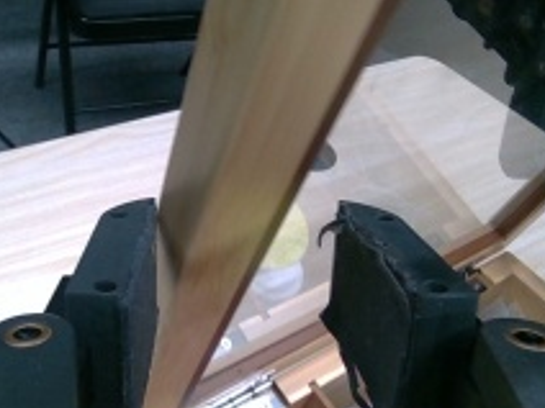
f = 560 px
* **3D distance between the point at (217, 142) and the point at (461, 270):** 22.6 centimetres
* **the point at (6, 93) to the point at (98, 65) straight line:** 29.9 centimetres
* **the point at (68, 386) camera range:** 5.7 centimetres
* **the point at (201, 6)/the point at (217, 142) farther from lens:** the point at (201, 6)
* **measured depth of the point at (461, 270):** 29.2 centimetres
